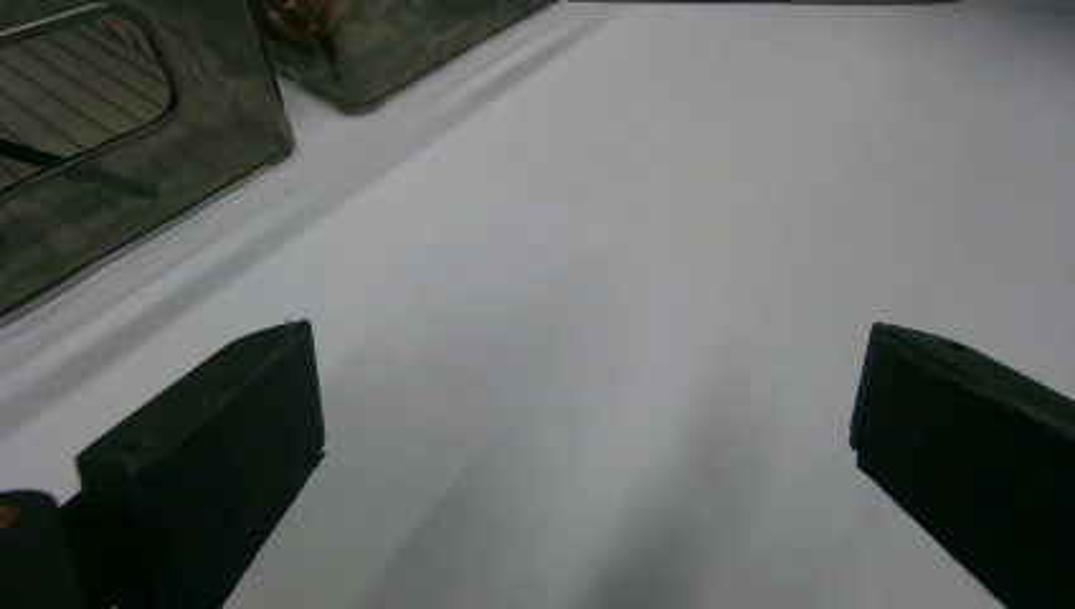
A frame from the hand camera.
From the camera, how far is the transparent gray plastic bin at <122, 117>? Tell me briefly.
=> Estimated at 7.7 inches.
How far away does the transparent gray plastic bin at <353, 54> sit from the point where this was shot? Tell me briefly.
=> Roughly 7.6 inches from the viewpoint.
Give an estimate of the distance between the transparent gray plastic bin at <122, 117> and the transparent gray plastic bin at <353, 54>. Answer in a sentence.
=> It comes to 3.4 inches.
